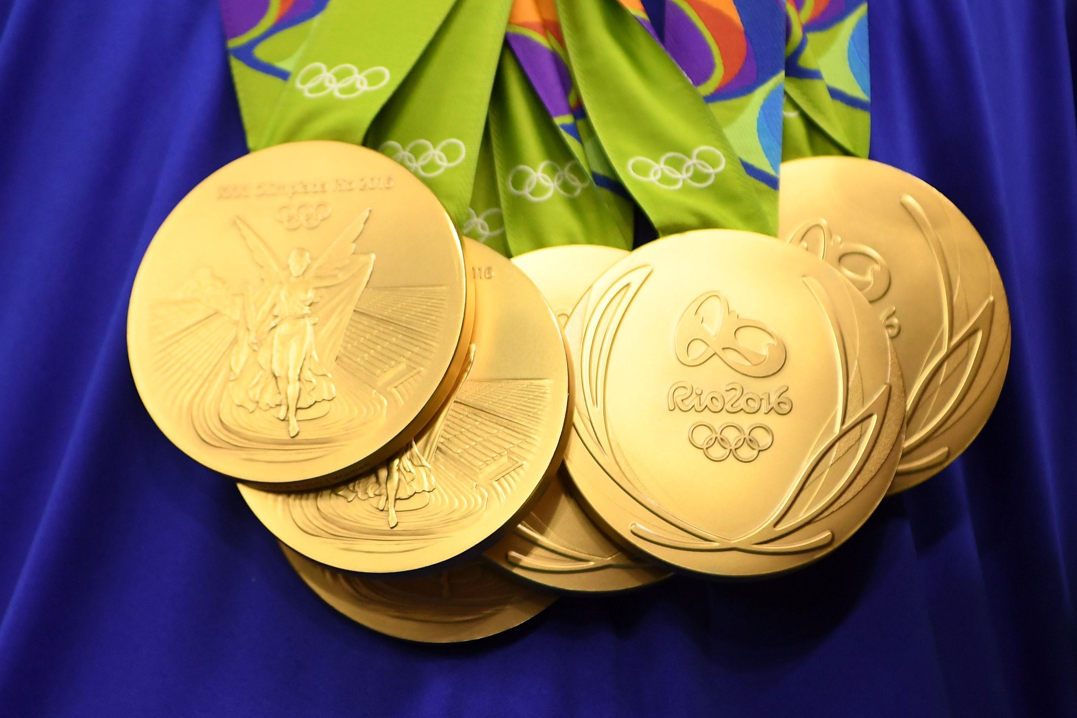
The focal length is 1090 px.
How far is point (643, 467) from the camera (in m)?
0.263
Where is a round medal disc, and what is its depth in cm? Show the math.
Location: (560, 512)
Opposite edges: (567, 245), (570, 590)
Size in pixels = √((570 - 567)² + (590 - 245)²) = 345 px
Real size ≈ 8.5 cm
Depth = focal length × real size / size in pixels = 1090 × 8.5 / 345 = 26.9 cm
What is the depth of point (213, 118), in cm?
31.6
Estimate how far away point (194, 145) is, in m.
0.311
